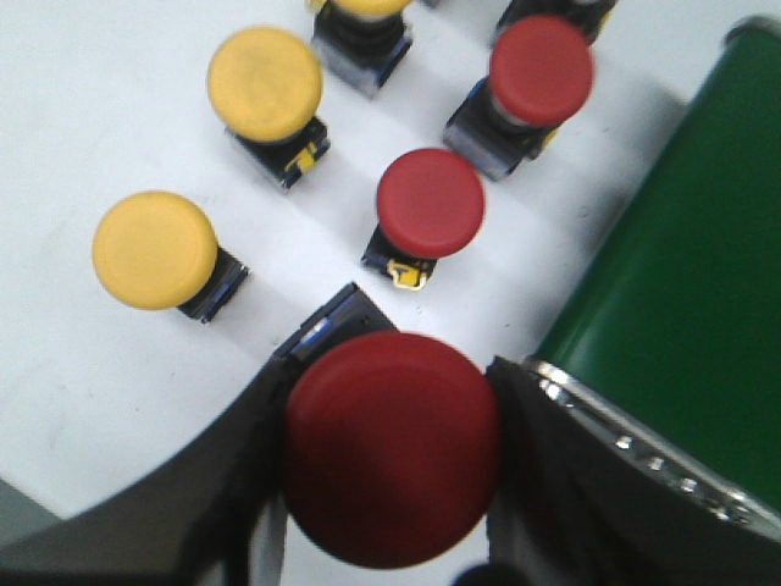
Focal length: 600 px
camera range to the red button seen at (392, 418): 10.4 cm.
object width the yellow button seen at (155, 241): 3.8 cm.
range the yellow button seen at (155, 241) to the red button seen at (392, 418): 12.2 cm.
